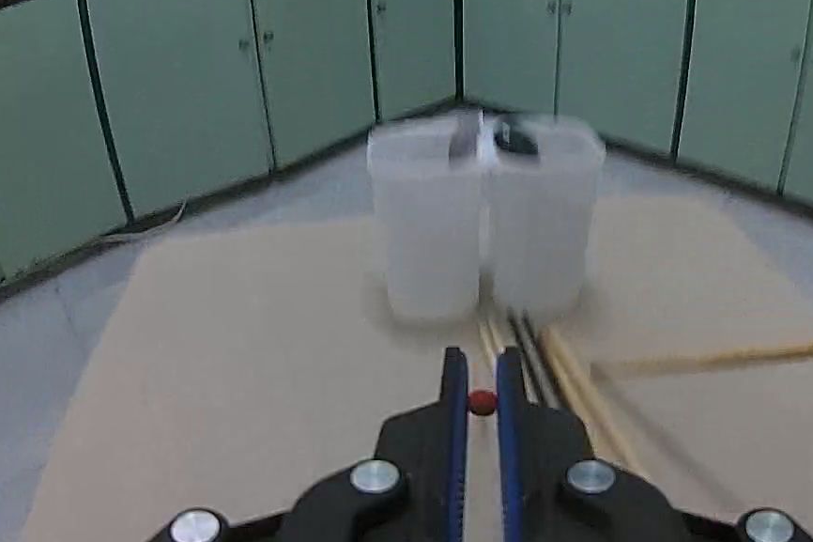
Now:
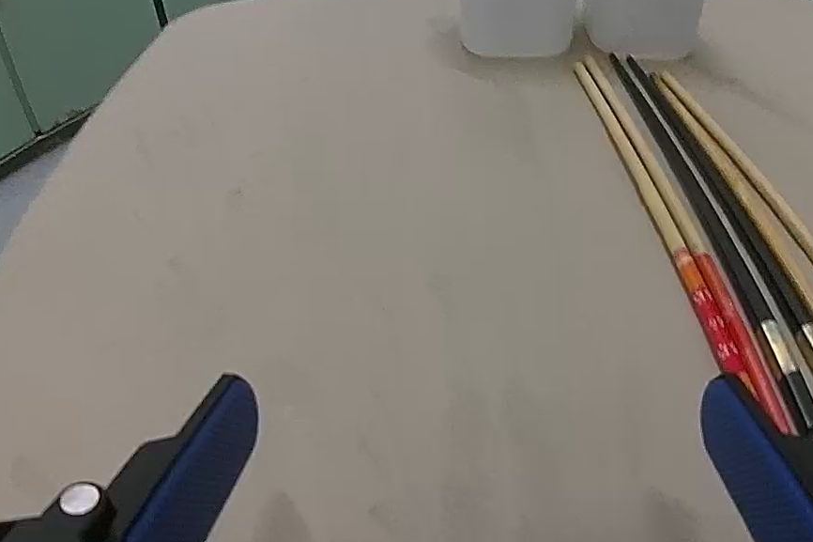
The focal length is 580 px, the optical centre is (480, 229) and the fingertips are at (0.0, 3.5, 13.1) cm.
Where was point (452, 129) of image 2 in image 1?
[381, 399]
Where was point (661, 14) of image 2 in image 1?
[548, 282]
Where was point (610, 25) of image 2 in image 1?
[508, 290]
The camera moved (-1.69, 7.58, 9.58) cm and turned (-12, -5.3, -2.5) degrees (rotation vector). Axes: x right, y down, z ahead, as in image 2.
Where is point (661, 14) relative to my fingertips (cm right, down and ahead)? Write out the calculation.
Same point in image 1: (548, 282)
Lens distortion: too large to triangulate
Estimated depth ≈ 29.7 cm
Right of the camera ≈ 10.1 cm
Down from the camera ≈ -12.0 cm
Offset = (right, down, depth) - fingertips = (10.1, -12.0, 29.7) - (0.0, 3.5, 13.1) = (10.1, -15.5, 16.6) cm
Between the fingers? no
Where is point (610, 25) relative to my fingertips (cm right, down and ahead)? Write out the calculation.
Same point in image 1: (508, 290)
Lens distortion: too large to triangulate
Estimated depth ≈ 31.0 cm
Right of the camera ≈ 7.4 cm
Down from the camera ≈ -11.6 cm
Offset = (right, down, depth) - fingertips = (7.4, -11.6, 31.0) - (0.0, 3.5, 13.1) = (7.4, -15.1, 17.9) cm
Between the fingers? no
